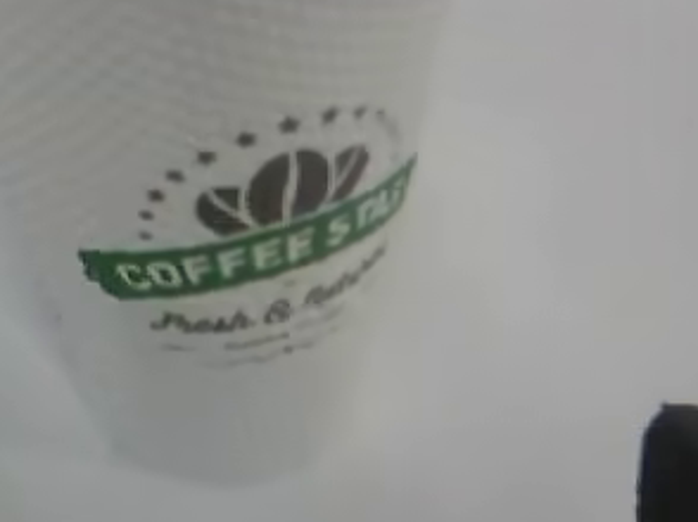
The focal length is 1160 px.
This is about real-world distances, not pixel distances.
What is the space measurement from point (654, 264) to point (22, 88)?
155 millimetres

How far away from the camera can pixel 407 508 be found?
206mm

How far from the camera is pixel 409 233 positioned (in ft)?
0.85

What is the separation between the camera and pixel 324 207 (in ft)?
0.53

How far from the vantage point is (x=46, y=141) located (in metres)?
0.15

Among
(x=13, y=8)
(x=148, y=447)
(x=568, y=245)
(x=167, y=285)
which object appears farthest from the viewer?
(x=568, y=245)

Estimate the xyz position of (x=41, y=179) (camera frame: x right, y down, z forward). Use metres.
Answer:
(-0.041, -0.011, 0.155)

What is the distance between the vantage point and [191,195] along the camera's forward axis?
0.15 meters

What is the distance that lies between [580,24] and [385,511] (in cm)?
17.1

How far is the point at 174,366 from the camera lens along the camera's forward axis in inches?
7.16

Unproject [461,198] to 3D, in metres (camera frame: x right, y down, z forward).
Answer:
(0.026, -0.014, 0.268)

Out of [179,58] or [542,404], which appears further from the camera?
[542,404]

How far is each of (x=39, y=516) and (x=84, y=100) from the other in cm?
9.2

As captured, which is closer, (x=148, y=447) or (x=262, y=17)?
(x=262, y=17)

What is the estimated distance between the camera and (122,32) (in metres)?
0.13

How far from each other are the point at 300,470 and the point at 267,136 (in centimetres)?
8.4

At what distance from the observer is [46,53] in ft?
0.44

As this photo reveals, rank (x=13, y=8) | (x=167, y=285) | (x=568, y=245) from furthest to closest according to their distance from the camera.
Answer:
1. (x=568, y=245)
2. (x=167, y=285)
3. (x=13, y=8)

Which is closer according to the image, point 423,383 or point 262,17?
point 262,17

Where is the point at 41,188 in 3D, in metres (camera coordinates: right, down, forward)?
(-0.042, -0.010, 0.157)

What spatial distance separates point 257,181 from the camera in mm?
152

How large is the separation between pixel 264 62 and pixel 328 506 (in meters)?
0.10

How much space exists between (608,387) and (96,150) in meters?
0.12
